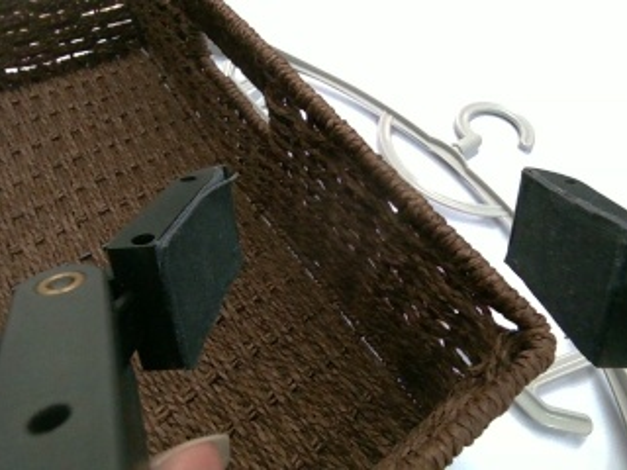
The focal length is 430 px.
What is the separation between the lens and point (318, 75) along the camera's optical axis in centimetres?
35.6

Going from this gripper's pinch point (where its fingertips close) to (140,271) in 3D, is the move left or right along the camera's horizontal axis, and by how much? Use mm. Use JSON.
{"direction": "left", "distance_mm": 45}

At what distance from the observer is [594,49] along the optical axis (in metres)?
0.41

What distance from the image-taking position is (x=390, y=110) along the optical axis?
332 millimetres

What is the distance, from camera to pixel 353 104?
34.2 centimetres

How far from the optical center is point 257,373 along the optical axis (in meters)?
0.22

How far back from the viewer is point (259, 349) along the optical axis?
22.6cm

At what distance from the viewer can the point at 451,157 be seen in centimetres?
31.1

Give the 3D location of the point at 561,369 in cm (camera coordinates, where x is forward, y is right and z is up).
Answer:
(22.3, 13.7, -7.4)

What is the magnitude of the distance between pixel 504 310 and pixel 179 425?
0.528 ft

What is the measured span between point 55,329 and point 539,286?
100mm

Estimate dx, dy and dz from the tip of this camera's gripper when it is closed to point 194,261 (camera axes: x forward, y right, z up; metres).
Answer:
(-0.017, -0.038, -0.010)

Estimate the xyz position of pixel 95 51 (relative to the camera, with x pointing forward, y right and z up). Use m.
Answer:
(0.355, -0.174, 0.147)

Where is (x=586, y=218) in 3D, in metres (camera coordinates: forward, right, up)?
(0.083, 0.056, 0.003)

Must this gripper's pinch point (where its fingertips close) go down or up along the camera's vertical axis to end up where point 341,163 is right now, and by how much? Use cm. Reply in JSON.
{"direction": "up", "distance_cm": 2.3}

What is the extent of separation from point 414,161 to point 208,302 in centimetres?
24.5

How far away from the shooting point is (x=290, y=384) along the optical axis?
0.22 metres

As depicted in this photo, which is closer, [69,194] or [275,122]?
[275,122]

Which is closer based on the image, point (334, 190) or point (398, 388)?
point (334, 190)

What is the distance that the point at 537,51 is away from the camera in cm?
39.9

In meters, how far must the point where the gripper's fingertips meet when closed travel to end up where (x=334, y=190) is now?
0.07

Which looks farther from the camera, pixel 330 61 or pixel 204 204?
pixel 330 61

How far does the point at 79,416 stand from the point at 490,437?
0.679 ft

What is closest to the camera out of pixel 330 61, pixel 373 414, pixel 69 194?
pixel 373 414

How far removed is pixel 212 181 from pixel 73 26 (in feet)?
1.06

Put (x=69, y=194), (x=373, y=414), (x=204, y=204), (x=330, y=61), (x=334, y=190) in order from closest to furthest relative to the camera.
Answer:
(x=204, y=204) < (x=334, y=190) < (x=373, y=414) < (x=69, y=194) < (x=330, y=61)

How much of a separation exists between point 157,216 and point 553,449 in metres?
0.22
